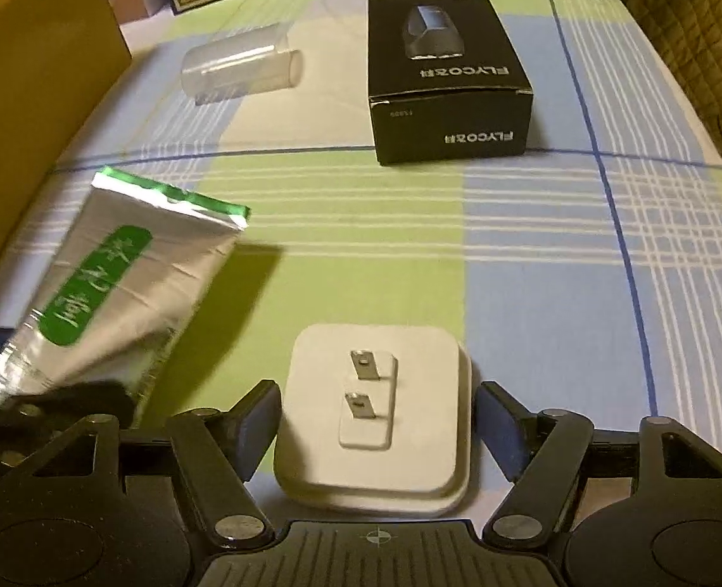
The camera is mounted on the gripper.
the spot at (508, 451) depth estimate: 10 centimetres
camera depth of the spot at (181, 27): 39 centimetres
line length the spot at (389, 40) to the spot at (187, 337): 19 centimetres
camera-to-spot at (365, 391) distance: 13 centimetres
